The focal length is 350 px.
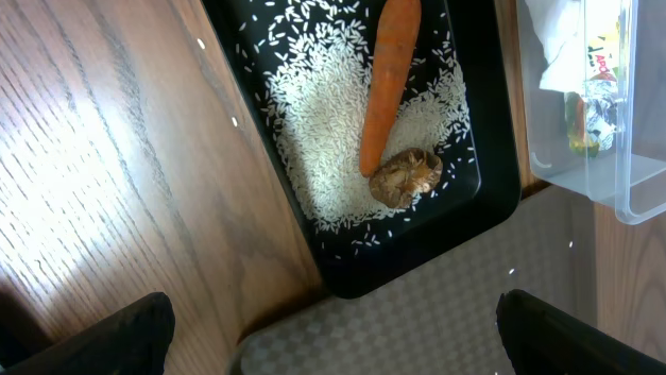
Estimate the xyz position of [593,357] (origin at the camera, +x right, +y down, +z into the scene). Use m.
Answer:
(0.048, 0.031, 0.062)

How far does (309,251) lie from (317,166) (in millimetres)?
77

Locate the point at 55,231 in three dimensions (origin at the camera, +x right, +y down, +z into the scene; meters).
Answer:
(-0.189, 0.030, 0.235)

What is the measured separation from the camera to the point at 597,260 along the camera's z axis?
1.385ft

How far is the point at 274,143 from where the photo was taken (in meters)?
0.258

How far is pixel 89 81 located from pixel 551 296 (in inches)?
19.79

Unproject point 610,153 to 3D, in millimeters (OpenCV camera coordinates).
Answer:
(215, -26, 262)

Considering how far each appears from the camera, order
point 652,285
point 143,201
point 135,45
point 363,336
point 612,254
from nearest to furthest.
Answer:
point 135,45
point 143,201
point 363,336
point 612,254
point 652,285

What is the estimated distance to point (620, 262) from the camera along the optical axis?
1.439 feet

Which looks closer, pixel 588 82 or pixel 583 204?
pixel 588 82

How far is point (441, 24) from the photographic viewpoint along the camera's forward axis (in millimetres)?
270

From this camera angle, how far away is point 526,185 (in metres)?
0.350

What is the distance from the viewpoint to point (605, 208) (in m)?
0.400

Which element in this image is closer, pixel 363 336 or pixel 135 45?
pixel 135 45

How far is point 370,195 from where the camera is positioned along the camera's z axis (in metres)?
0.296

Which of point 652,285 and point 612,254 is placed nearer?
point 612,254

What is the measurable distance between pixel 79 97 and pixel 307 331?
0.255 meters

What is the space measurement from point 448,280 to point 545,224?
0.128 meters

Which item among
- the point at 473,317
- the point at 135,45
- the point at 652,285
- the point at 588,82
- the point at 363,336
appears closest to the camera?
the point at 135,45

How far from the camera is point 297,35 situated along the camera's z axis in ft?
0.791

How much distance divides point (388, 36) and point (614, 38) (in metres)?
0.174

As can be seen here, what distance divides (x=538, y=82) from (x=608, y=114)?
0.066 metres

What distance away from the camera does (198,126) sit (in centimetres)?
24.3
